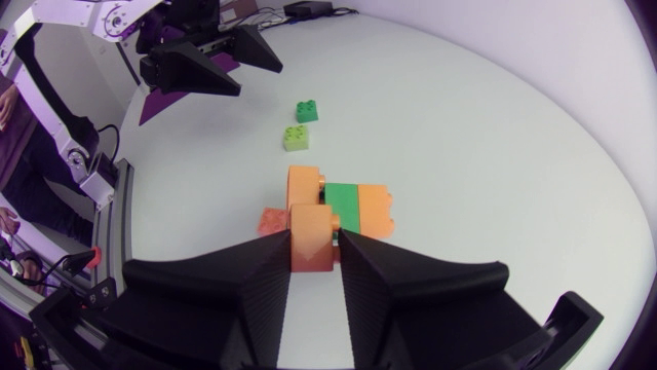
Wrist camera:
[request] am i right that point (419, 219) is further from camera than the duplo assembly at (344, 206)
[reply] yep
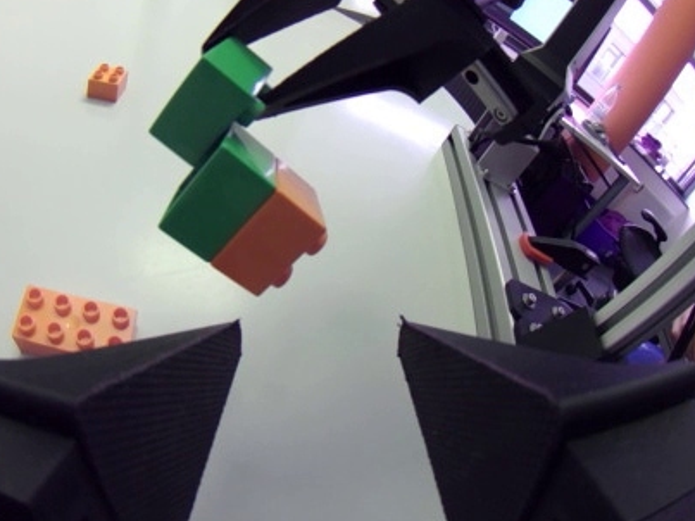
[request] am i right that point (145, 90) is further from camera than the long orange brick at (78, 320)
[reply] yep
